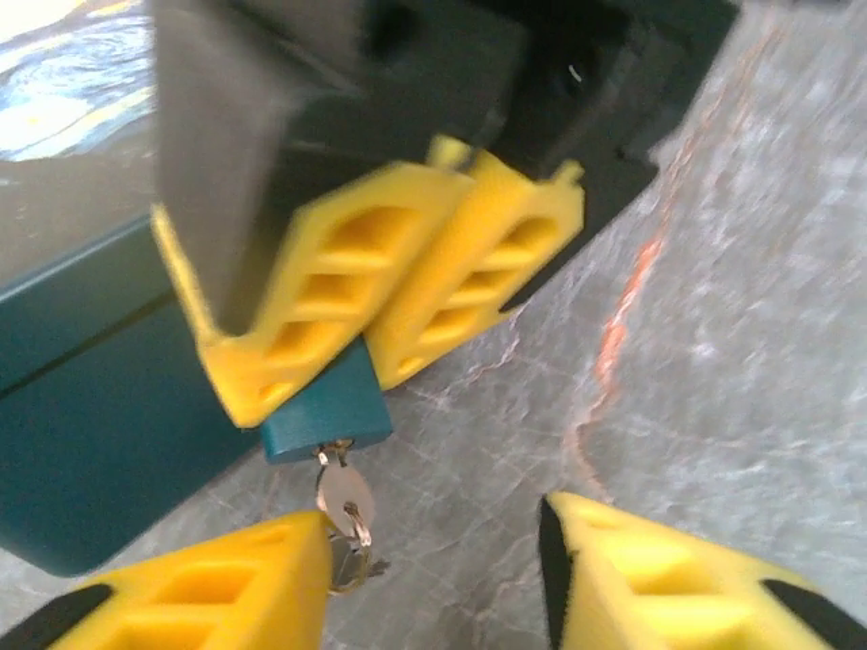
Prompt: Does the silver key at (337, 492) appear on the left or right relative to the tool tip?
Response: left

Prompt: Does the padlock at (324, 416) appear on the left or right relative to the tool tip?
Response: left

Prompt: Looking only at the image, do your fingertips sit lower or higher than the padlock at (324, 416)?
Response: lower

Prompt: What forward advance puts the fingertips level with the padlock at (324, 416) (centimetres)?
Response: 1.2 centimetres

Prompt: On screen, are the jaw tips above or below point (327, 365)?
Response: below

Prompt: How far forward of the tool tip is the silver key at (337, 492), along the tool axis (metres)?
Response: 0.006 metres

